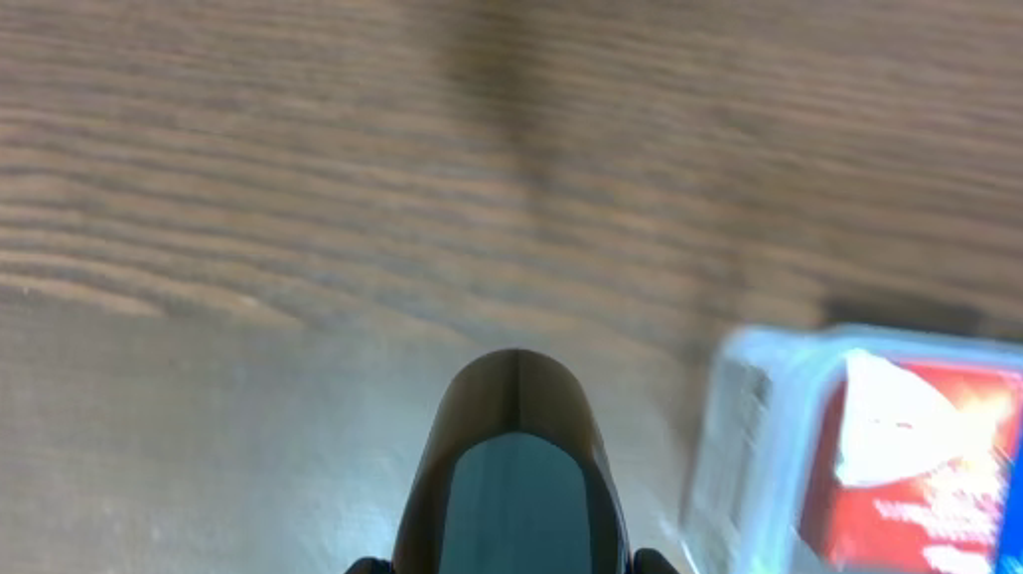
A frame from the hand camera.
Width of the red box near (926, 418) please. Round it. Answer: around 7 centimeters
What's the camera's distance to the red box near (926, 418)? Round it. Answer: around 24 centimeters
